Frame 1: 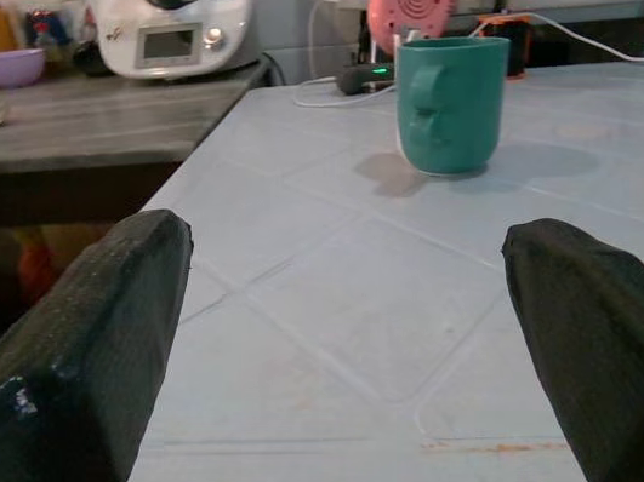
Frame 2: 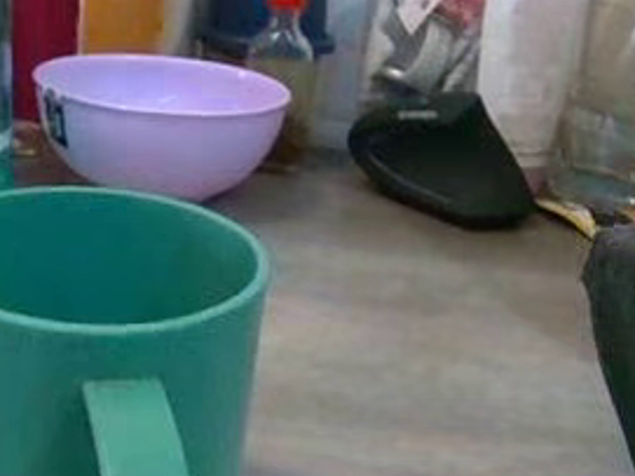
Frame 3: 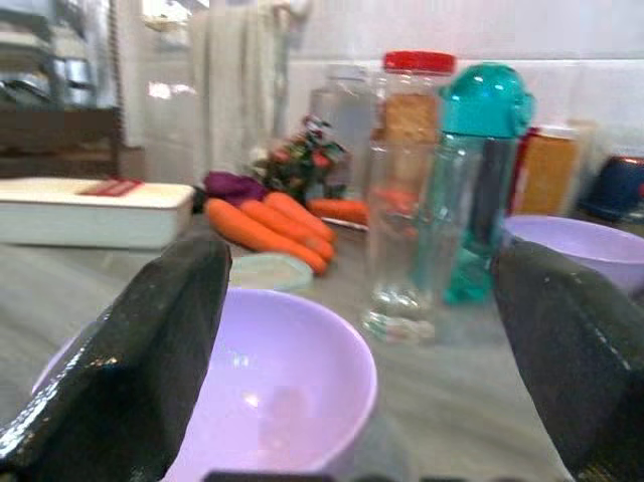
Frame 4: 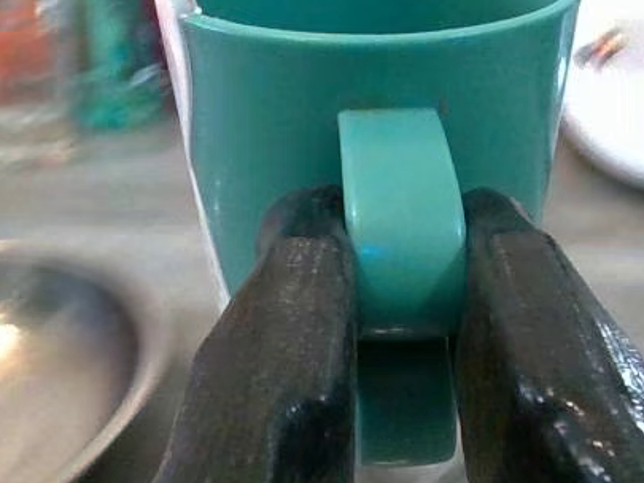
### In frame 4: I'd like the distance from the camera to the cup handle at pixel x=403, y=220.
0.078 m.

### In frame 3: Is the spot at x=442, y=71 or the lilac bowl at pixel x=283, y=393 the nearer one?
The lilac bowl at pixel x=283, y=393.

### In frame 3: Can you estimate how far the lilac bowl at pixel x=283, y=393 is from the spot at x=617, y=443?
0.181 m.

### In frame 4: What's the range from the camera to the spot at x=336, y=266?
0.073 m.

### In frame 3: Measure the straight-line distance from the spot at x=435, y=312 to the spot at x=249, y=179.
0.451 m.

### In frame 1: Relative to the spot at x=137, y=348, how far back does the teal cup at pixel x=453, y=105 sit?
0.273 m.

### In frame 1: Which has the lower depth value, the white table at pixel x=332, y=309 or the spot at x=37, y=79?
The white table at pixel x=332, y=309.

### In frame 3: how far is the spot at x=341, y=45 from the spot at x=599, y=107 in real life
0.447 m.

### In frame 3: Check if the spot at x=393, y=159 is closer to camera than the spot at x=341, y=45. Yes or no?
Yes.

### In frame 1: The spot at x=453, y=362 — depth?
0.206 m.

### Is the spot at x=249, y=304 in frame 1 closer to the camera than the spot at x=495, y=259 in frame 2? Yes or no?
Yes.

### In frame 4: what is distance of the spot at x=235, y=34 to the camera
0.094 m.

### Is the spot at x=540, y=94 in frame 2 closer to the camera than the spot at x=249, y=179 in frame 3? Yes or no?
Yes.

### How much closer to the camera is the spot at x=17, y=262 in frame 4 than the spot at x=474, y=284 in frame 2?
0.207 m.

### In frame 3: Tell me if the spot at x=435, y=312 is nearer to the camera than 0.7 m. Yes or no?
Yes.

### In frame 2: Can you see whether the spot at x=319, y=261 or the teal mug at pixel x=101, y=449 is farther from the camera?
The spot at x=319, y=261.

